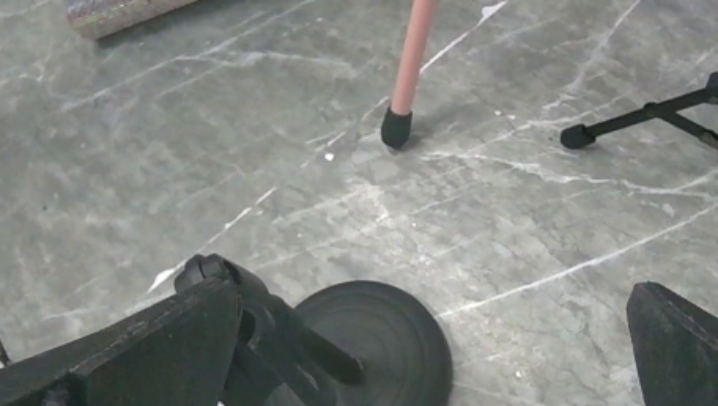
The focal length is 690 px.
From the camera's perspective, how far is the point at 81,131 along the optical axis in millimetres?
575

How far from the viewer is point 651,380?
12.6 cm

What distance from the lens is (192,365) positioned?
0.130 meters

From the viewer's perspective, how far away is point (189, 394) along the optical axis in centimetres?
12.9

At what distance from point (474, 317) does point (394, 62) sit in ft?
0.677

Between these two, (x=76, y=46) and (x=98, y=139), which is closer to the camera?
(x=98, y=139)

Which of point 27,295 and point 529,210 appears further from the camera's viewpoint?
point 27,295

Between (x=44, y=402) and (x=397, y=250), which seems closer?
(x=44, y=402)

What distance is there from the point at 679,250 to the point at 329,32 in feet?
1.014

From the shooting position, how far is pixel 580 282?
1.294 feet

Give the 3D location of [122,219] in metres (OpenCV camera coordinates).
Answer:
(-0.169, 0.012, 0.523)

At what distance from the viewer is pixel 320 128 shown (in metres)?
0.504

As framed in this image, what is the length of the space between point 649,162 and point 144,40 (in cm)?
42.0

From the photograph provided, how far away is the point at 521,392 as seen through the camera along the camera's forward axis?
37.8cm

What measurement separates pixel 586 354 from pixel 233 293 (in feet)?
0.918

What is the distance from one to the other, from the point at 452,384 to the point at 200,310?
11.23 inches

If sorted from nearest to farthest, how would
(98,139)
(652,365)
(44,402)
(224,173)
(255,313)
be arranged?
(44,402)
(652,365)
(255,313)
(224,173)
(98,139)

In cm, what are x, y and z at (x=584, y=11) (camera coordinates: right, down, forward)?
(16.4, -13.9, 47.8)

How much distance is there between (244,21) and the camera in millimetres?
574

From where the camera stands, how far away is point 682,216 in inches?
15.42

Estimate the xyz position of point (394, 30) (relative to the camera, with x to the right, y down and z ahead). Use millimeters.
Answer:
(28, -131, 523)

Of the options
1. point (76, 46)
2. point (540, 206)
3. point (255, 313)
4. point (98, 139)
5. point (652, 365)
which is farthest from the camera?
point (76, 46)

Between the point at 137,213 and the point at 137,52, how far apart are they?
15.2 centimetres
